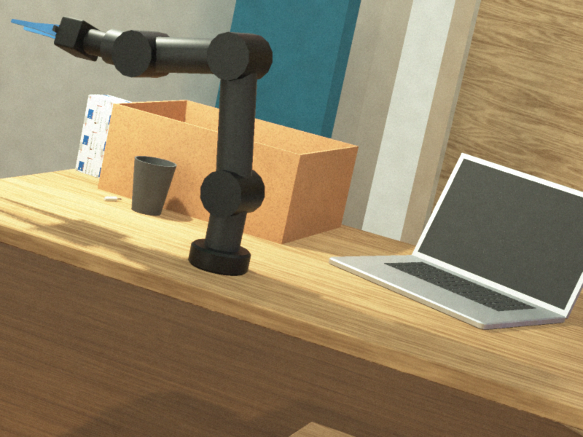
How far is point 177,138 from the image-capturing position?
8.428 ft

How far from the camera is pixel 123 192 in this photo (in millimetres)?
2627

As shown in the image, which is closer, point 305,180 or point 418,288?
point 418,288

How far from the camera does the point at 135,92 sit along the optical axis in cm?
562.4

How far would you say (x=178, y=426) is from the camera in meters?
3.46

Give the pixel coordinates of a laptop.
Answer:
(490,250)

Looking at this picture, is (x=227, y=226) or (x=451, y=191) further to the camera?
(x=451, y=191)

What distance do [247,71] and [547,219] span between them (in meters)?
0.66

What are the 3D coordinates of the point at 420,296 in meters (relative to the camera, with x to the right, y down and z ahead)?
(0.215, 0.131, 2.285)

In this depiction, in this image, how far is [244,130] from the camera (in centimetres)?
217.6

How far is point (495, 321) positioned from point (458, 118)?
14.287 ft

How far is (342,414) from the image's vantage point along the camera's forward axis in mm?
3806

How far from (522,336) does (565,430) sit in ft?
6.48

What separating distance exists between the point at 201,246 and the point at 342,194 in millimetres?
591

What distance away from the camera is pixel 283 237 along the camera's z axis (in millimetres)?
2507

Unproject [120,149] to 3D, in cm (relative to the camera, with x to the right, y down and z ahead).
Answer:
(-32.8, -13.2, 262.0)

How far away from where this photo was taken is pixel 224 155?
2181 millimetres

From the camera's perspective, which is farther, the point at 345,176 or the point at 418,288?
the point at 345,176
